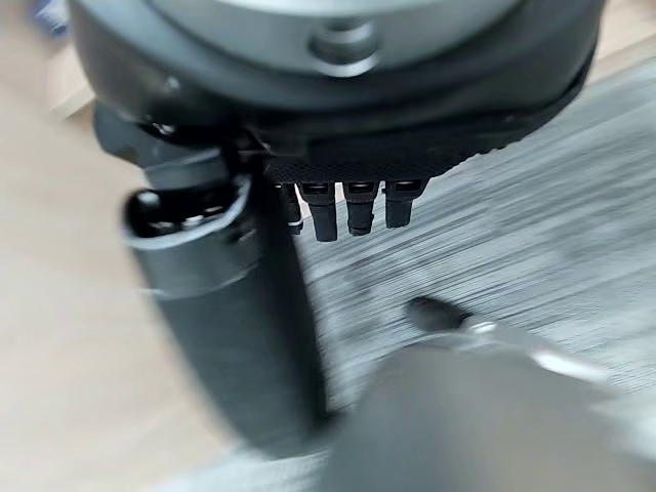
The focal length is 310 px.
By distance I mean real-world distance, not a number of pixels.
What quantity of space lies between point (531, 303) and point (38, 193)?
0.684 metres

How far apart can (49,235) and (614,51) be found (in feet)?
2.679

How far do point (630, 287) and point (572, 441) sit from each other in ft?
1.633

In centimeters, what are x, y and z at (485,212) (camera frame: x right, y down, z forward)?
(28.9, -8.0, 57.0)

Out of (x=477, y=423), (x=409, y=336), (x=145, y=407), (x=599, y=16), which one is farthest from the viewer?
(x=409, y=336)

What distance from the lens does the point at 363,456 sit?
101 mm

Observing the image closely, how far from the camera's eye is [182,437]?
455 millimetres

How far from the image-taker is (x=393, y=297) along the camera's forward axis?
602mm

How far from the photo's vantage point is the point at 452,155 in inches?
2.59

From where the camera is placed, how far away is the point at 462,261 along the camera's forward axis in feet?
1.862

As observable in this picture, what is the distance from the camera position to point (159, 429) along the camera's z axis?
0.422 meters

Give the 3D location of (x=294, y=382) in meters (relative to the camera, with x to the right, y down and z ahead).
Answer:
(-0.008, 0.031, 0.076)

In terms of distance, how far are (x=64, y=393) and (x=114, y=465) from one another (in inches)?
4.48

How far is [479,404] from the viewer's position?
11.0 centimetres

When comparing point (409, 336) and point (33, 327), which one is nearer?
point (33, 327)

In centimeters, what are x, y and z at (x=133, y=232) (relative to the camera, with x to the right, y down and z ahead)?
(-3.3, -0.4, 5.3)

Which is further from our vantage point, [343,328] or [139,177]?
[343,328]

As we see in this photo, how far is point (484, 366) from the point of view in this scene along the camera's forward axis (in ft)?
0.403

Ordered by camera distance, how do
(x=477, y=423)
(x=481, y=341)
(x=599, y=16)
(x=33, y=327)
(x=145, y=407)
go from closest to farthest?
1. (x=599, y=16)
2. (x=477, y=423)
3. (x=481, y=341)
4. (x=33, y=327)
5. (x=145, y=407)

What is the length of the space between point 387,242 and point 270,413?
569 mm

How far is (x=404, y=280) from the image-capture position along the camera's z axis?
1.970 ft

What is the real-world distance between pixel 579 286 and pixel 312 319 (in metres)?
0.586
